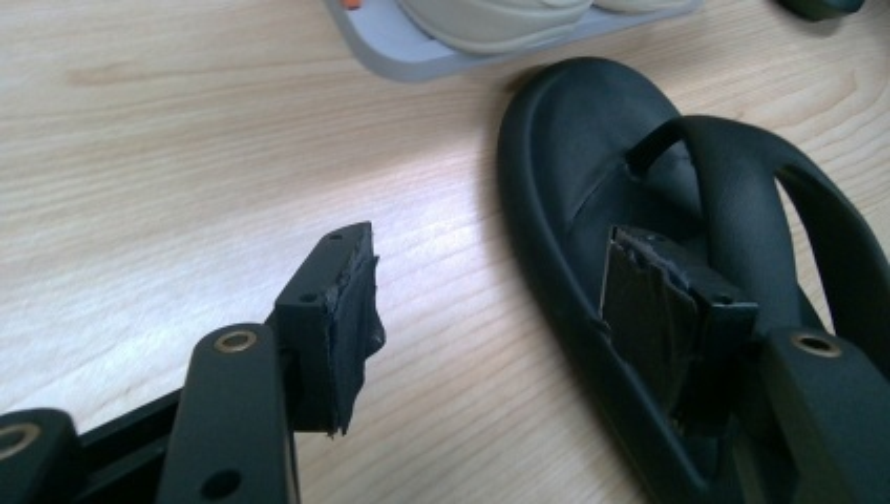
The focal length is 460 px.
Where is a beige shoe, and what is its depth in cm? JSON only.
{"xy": [485, 26], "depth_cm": 17.7}
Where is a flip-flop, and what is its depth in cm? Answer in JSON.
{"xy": [609, 162], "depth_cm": 19.4}
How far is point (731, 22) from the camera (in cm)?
29.2
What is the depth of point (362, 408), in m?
0.145
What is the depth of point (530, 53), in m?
0.223
